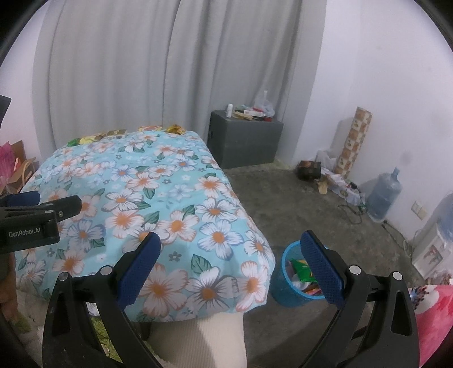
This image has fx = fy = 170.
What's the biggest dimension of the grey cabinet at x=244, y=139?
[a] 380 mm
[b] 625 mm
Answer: [b] 625 mm
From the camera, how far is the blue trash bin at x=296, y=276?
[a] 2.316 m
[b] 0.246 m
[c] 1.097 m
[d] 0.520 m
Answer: [d] 0.520 m
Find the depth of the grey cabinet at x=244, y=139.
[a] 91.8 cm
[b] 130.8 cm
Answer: [b] 130.8 cm
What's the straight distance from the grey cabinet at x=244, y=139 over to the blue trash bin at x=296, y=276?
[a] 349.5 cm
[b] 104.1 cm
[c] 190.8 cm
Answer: [b] 104.1 cm
